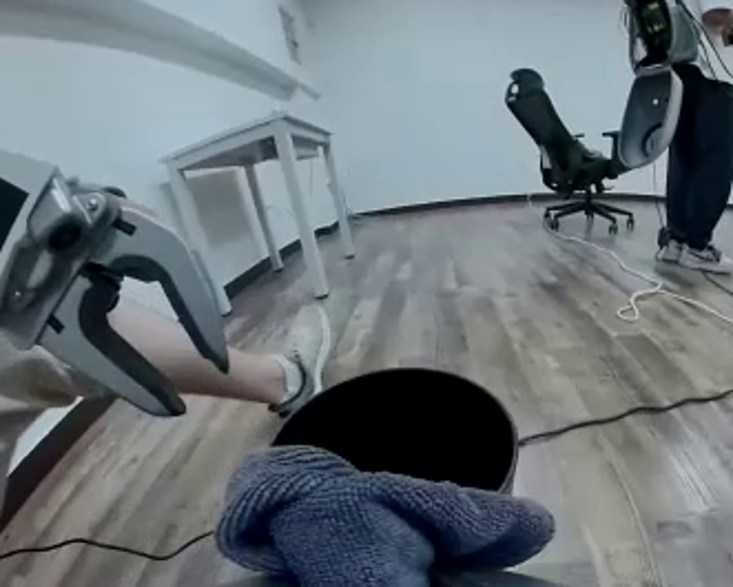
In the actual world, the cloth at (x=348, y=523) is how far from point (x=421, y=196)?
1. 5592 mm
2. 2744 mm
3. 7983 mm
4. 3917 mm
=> 4
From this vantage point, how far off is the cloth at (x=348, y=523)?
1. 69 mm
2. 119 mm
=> 1
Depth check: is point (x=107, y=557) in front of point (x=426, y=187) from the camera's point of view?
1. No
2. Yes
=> 2
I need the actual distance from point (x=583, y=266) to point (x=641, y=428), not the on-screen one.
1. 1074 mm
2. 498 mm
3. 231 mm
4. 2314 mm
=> 1
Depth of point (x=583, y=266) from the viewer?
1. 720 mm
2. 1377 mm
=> 2
